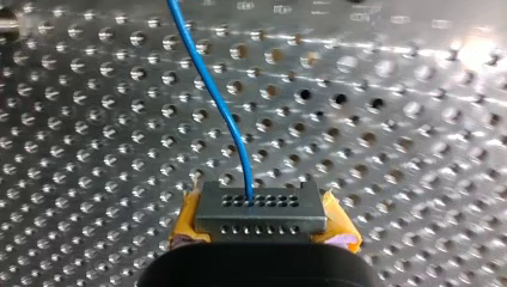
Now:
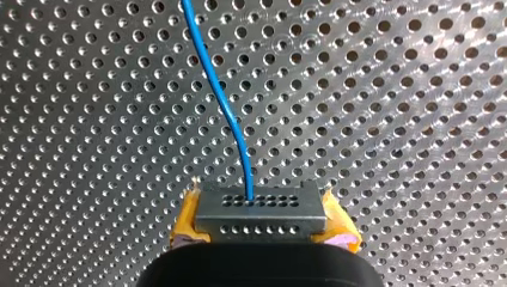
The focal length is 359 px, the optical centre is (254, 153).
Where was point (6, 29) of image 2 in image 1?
out of view
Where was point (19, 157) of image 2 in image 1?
out of view
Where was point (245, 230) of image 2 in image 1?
moved
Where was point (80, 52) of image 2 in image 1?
out of view
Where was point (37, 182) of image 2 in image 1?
out of view
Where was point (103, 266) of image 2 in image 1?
out of view
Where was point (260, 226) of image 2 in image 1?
moved
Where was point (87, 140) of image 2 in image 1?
out of view
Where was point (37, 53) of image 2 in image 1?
out of view
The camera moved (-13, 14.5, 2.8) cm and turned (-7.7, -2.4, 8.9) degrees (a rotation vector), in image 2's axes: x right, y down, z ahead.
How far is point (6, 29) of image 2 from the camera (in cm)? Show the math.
Match in image 1: out of view, so can't triangulate
Estimated depth ≈ 29.2 cm
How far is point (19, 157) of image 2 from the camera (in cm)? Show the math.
Match in image 1: out of view, so can't triangulate
Estimated depth ≈ 35.7 cm
